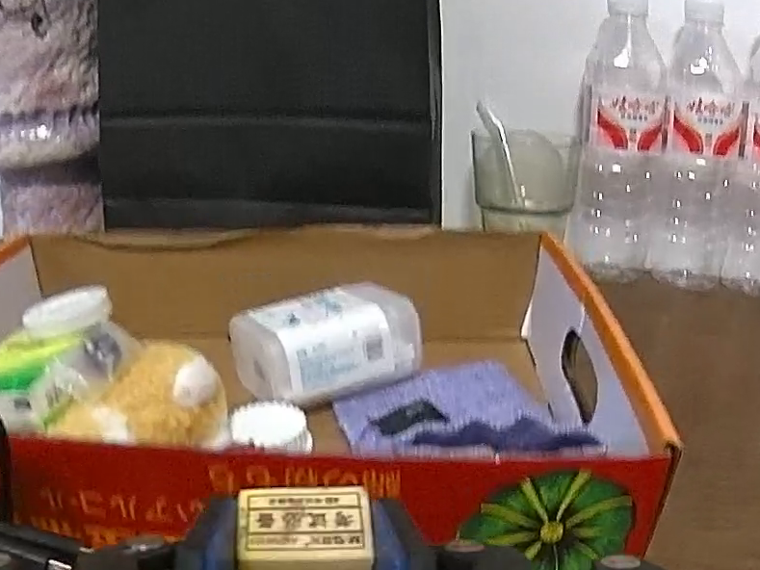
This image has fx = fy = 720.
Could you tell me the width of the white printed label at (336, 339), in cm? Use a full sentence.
The true width of the white printed label at (336, 339) is 5.4 cm.
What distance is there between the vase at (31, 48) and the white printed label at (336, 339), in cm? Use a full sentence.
The estimated distance from the white printed label at (336, 339) to the vase at (31, 48) is 36.3 cm.
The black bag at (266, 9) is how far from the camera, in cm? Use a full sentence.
Relative to the camera, the black bag at (266, 9) sits at a depth of 45.6 cm.
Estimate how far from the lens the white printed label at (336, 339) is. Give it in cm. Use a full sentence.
Seen from the camera, the white printed label at (336, 339) lies at a depth of 34.3 cm.
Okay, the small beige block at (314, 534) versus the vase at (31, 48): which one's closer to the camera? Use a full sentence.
Of the small beige block at (314, 534) and the vase at (31, 48), the shallower in depth is the small beige block.
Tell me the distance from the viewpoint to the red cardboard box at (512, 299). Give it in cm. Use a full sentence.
Relative to the camera, the red cardboard box at (512, 299) sits at a depth of 41.2 cm.
